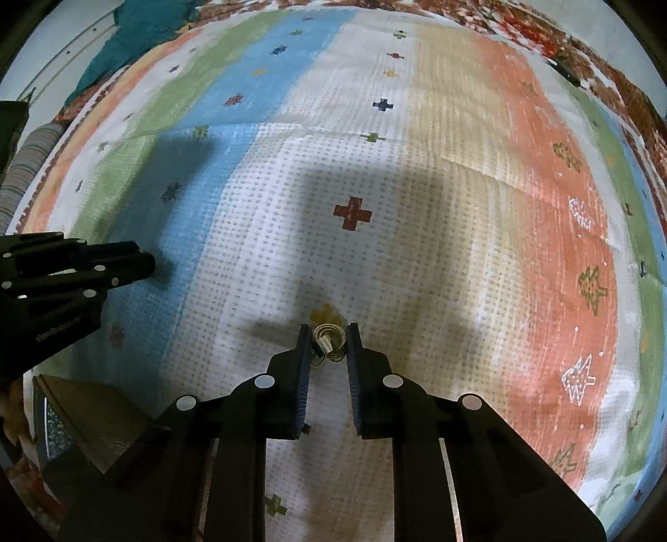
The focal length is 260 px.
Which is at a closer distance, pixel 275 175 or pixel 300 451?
pixel 300 451

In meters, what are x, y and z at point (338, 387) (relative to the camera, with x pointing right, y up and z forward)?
(0.003, -0.055, 0.115)

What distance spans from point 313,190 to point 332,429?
0.131m

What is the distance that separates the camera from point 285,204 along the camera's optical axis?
14.5cm

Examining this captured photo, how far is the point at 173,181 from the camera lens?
16.5cm

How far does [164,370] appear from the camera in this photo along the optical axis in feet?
0.408

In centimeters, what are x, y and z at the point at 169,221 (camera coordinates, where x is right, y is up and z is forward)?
(-11.6, 3.6, 15.4)

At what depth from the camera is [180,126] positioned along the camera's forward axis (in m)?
0.189

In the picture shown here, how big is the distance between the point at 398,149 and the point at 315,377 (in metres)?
0.144

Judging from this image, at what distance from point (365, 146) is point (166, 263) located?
153 millimetres

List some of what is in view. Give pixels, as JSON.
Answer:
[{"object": "wire earring", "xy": [329, 342]}]

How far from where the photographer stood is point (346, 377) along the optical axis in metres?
0.116

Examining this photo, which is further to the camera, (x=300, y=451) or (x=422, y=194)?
(x=422, y=194)

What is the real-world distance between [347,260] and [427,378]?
0.073 m

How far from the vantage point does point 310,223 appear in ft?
0.459

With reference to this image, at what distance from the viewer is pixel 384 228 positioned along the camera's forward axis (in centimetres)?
13.6

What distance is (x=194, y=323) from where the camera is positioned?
0.429 feet
